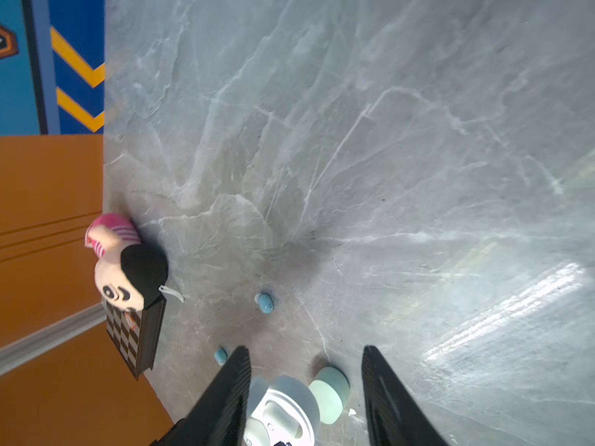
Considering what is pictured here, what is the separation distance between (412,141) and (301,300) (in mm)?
193

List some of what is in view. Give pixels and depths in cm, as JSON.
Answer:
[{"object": "mint case", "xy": [330, 394], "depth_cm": 26.2}, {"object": "plush doll", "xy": [127, 266], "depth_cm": 39.4}]

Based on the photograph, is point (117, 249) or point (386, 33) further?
point (117, 249)

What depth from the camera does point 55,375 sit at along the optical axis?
724 millimetres

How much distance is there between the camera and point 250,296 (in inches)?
13.39

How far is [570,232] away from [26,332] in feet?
3.599

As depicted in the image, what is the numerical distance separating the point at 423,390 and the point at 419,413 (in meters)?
0.205

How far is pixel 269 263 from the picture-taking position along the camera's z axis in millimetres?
300

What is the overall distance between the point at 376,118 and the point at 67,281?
0.864 meters

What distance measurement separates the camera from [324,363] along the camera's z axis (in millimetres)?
291

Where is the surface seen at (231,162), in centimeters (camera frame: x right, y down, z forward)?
(-7.6, -6.6, 29.1)

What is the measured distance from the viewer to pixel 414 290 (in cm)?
20.5

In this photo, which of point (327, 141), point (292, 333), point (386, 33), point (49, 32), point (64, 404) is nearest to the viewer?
point (386, 33)

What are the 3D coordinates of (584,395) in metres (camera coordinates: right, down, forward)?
(0.185, 0.104, 0.158)

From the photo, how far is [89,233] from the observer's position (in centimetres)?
41.8

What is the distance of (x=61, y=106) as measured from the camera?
427 mm

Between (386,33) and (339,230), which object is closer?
(386,33)

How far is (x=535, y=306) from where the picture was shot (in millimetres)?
159
